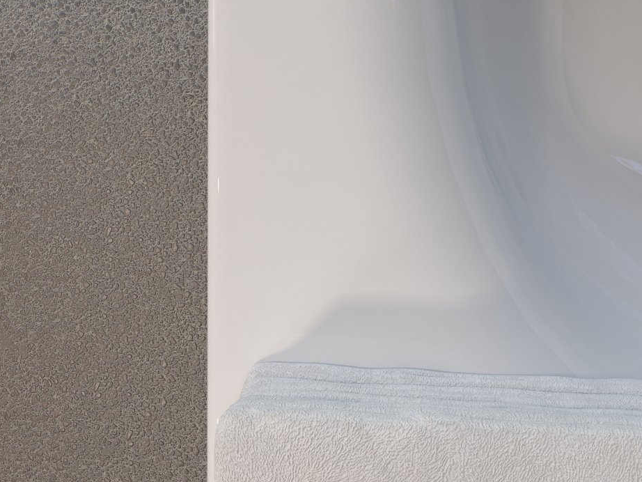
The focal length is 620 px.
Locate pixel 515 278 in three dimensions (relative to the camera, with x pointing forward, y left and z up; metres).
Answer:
(0.49, -0.16, -0.03)

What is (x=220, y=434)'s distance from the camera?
0.33 metres

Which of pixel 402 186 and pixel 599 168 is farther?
pixel 599 168

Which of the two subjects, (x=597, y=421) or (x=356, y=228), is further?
(x=356, y=228)

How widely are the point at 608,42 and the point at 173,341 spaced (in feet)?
2.65

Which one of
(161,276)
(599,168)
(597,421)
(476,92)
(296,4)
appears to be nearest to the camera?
(597,421)

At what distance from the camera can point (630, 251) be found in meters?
0.79

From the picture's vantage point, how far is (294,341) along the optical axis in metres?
0.46

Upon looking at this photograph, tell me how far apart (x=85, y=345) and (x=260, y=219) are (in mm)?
630

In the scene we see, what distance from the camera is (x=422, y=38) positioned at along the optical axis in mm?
477

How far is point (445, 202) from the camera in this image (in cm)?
47

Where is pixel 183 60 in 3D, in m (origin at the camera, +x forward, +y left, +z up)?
(0.96, 0.21, 0.28)

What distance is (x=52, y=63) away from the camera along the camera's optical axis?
963 millimetres

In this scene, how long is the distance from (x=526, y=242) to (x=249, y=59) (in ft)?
0.96

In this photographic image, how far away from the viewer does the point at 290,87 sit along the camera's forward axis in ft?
1.49

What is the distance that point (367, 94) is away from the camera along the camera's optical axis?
17.9 inches

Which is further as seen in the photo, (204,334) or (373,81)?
(204,334)

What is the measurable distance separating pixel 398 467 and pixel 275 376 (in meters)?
0.13

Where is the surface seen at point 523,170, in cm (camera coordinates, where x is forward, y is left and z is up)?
(77, -25, 9)

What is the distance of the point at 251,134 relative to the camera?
46 cm

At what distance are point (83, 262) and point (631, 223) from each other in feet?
2.64

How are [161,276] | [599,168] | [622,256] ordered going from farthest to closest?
[161,276], [599,168], [622,256]

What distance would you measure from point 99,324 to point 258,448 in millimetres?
712
